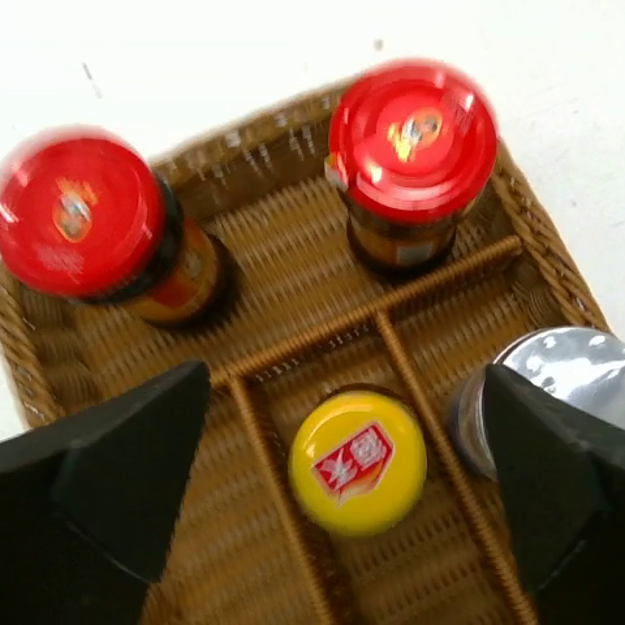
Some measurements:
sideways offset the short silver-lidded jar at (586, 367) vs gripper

Right 7.8 cm.

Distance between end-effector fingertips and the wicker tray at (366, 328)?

About 14.6 cm.

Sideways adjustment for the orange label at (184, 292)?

Left 8.3 cm.

